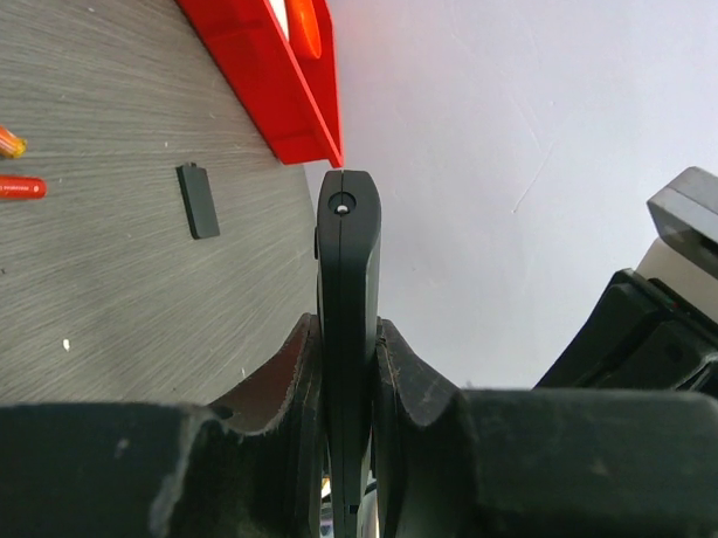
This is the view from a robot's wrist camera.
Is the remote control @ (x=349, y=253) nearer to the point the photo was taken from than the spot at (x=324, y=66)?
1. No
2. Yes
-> 2
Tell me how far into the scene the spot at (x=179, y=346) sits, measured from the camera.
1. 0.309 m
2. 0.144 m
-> 1
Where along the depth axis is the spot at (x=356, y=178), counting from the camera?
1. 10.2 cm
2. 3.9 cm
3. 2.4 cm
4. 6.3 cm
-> 1
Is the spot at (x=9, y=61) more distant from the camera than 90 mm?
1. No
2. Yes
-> 2
